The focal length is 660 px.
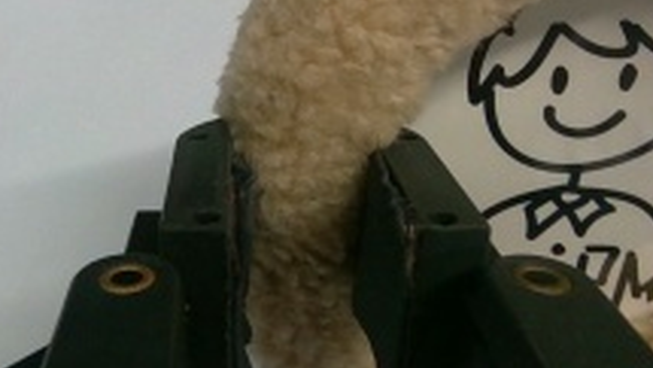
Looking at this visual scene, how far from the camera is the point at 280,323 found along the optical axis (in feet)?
0.351

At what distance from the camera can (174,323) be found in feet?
0.212

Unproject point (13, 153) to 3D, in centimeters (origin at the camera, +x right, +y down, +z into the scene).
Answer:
(-9.3, -0.9, 18.6)

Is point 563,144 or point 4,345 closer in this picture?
point 563,144

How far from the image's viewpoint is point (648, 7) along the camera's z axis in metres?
0.113

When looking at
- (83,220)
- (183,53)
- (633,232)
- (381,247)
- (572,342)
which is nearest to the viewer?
(572,342)

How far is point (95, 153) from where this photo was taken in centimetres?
19.1

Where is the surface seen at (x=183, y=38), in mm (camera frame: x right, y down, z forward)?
(-51, -52, 228)

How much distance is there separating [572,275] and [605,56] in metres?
0.054

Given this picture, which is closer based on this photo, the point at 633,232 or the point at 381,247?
the point at 381,247

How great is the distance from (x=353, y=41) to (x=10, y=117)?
144 millimetres

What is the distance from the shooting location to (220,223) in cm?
7.7

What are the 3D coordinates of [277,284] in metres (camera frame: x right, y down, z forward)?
(-0.008, 0.016, 0.103)

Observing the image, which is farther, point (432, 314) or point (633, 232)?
point (633, 232)

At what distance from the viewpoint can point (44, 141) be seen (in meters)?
0.191

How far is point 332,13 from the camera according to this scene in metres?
0.092

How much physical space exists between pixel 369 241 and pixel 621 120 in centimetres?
5.8

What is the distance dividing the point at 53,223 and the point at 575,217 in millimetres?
128

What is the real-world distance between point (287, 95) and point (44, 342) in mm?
100

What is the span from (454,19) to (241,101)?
1.28 inches

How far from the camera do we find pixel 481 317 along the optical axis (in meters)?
0.078

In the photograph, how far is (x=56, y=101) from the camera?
0.201m

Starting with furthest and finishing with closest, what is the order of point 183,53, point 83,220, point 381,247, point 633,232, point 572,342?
point 183,53 → point 83,220 → point 633,232 → point 381,247 → point 572,342
